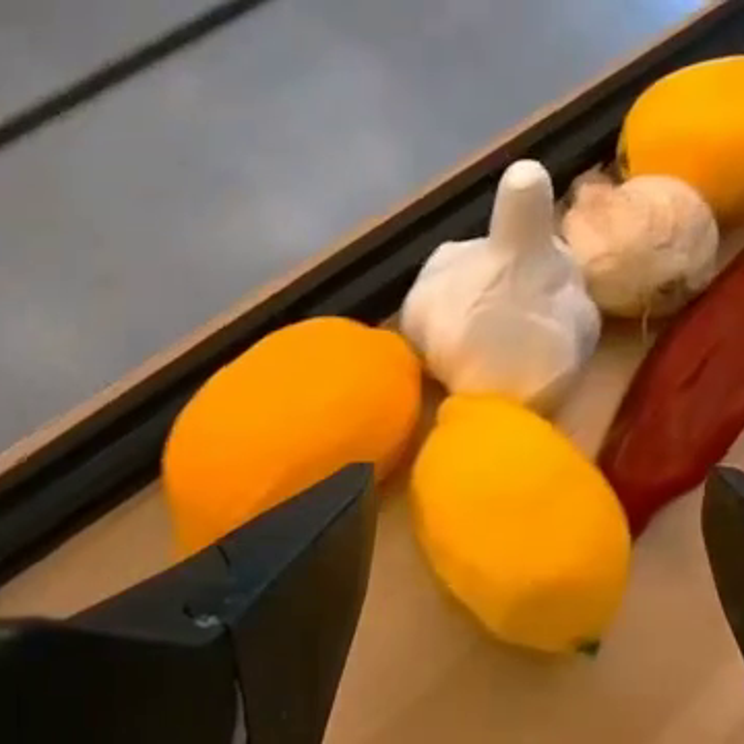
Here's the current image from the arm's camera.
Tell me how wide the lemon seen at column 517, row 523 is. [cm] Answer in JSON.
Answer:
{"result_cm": 6.2}
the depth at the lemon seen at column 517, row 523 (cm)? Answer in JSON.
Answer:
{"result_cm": 15.3}
